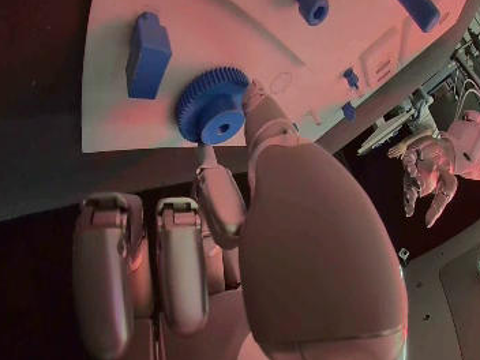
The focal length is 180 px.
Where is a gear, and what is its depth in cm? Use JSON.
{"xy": [213, 105], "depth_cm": 11.5}
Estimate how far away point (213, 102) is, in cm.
11.5
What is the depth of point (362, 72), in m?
0.205
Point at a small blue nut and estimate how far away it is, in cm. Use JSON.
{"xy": [311, 3], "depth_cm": 6.5}
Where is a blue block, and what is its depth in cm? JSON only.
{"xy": [147, 55], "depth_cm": 5.4}
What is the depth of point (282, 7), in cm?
7.6
